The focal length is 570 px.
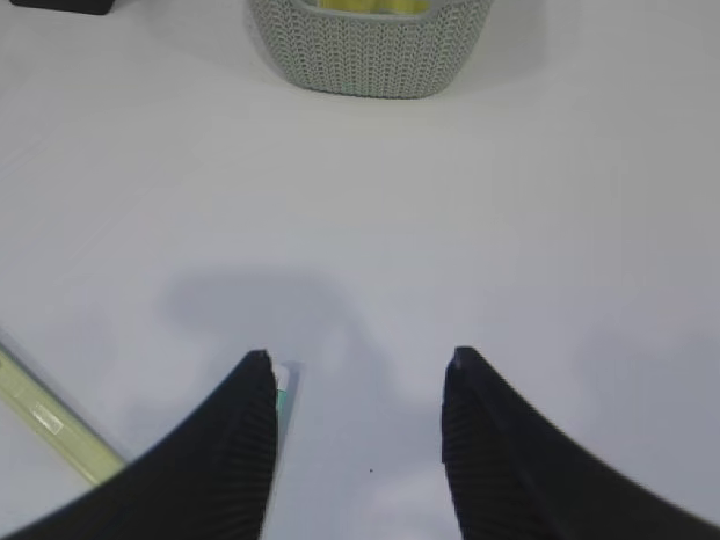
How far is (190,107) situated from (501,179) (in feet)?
0.67

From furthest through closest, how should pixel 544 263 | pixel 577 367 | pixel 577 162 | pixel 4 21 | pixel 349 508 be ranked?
pixel 4 21, pixel 577 162, pixel 544 263, pixel 577 367, pixel 349 508

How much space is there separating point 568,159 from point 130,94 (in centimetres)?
28.6

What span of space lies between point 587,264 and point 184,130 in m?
0.26

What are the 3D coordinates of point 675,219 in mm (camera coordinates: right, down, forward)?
(185, -30, 335)

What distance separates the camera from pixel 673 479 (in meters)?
0.27

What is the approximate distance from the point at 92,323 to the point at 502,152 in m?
0.26

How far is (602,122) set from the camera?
36.7cm

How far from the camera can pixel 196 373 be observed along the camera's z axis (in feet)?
0.96

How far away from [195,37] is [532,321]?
297 mm

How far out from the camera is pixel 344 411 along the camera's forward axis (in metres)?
0.28

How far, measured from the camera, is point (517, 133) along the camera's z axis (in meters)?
0.36

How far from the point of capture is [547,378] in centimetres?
29.4

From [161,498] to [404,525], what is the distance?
0.22 meters

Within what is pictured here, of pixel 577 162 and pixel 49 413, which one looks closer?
pixel 49 413

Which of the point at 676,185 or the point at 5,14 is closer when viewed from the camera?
the point at 676,185

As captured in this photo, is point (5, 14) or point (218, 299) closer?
point (218, 299)

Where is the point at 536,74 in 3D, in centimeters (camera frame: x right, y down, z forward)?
(12.0, -13.3, 38.5)

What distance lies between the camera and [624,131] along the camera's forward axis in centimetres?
36.4

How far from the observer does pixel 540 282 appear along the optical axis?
31.7 centimetres

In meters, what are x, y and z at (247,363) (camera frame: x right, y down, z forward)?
(-0.022, 0.018, 0.110)

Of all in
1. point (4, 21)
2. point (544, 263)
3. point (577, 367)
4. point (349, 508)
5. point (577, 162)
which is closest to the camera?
point (349, 508)

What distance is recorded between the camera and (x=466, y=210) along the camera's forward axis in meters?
0.34
